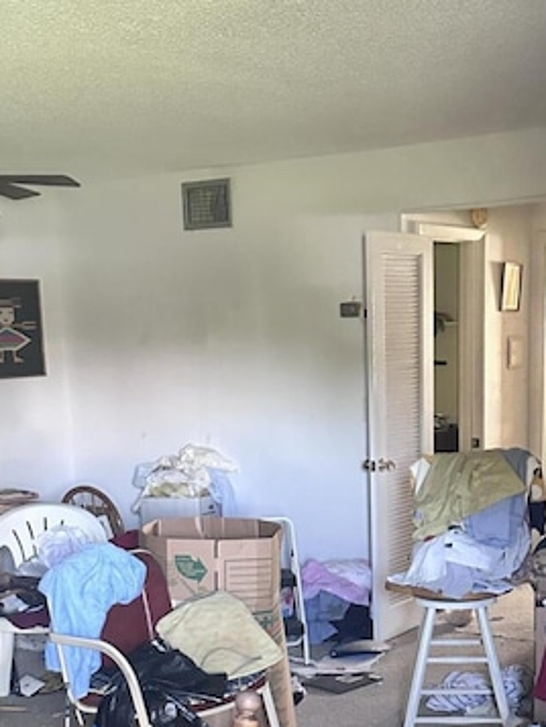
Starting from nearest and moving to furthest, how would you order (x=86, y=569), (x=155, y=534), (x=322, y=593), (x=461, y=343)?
(x=86, y=569), (x=155, y=534), (x=322, y=593), (x=461, y=343)

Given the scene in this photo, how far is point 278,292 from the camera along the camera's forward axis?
6.19 m

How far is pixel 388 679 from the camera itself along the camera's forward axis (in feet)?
16.3

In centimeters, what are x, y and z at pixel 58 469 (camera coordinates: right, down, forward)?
(-127, 63, 682)

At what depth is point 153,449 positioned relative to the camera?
21.8 feet

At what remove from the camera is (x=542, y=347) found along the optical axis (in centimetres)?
793

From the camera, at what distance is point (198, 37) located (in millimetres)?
3739

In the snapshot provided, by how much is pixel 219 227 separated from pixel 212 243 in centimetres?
9

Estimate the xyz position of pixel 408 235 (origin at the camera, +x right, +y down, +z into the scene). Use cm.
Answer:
(66, -61, 574)

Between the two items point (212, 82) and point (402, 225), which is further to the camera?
point (402, 225)

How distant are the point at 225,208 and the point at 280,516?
1660 millimetres

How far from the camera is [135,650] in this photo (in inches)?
131

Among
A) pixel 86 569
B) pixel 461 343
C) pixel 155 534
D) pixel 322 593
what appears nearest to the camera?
pixel 86 569

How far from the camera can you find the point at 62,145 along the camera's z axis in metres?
5.61

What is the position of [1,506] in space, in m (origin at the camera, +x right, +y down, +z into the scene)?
(-1.41, 0.75, 5.98)

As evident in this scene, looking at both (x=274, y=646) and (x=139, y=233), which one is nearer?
(x=274, y=646)

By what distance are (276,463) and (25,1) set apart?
3304 millimetres

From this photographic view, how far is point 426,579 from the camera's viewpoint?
419 cm

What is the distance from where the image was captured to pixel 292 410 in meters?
6.14

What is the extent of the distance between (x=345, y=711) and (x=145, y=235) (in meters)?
3.13

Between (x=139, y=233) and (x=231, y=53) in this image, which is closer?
(x=231, y=53)

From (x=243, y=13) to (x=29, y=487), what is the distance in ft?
12.6

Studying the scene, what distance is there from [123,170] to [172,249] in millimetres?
482
